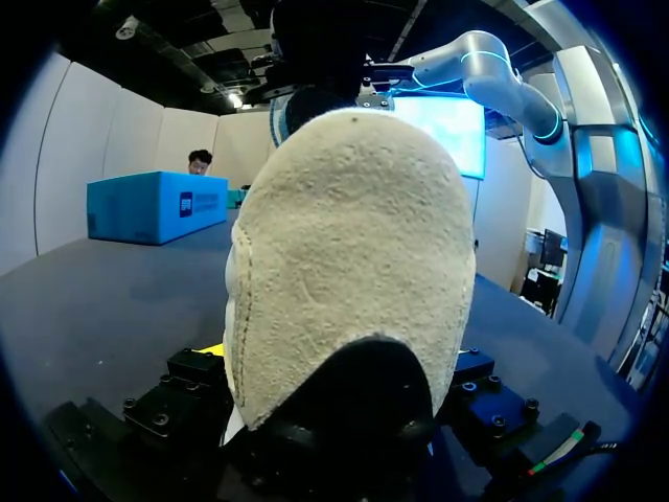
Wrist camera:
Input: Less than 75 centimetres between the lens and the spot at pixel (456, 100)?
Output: no
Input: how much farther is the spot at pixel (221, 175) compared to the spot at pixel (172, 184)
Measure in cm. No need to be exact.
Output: 204
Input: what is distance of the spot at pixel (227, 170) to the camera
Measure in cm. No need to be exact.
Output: 236
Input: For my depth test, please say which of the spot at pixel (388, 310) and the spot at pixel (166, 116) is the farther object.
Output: spot at pixel (166, 116)
